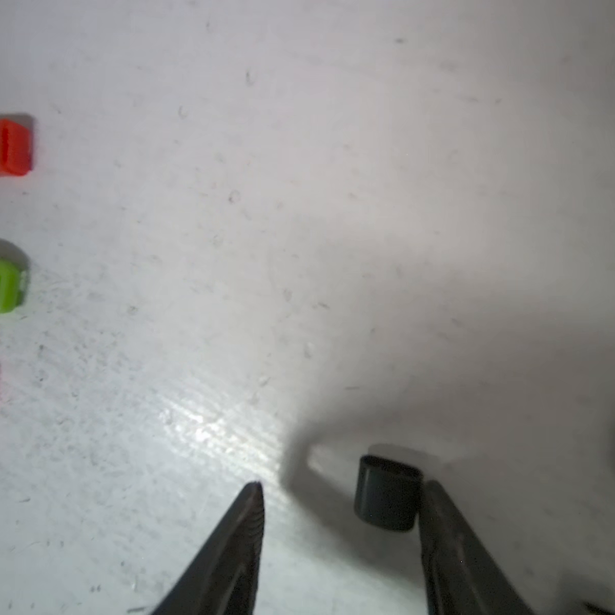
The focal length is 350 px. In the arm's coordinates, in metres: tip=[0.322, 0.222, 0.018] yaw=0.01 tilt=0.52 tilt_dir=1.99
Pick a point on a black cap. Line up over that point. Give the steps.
Black cap: pixel (389, 481)
Spot straight below the gripper: (347, 488)
Error right in the image ≈ 0.013 m
Error up in the image ≈ 0.007 m
Image right, in the arm's axes = (cos(yaw), sin(yaw)) = (cos(0.01), sin(0.01)) = (1.000, 0.010)
Image up, in the arm's axes = (-sin(yaw), cos(yaw)) = (-0.010, 1.000)
Move = error right × image right + error up × image up = 0.013 × (1.000, 0.010) + 0.007 × (-0.010, 1.000) = (0.013, 0.007) m
Goal = tip + move = (0.322, 0.222) + (0.013, 0.007) = (0.335, 0.229) m
Length of the move = √(0.013² + 0.007²) = 0.015 m
Lined up to begin with (within 0.02 m)? 0.015 < 0.02, so yes
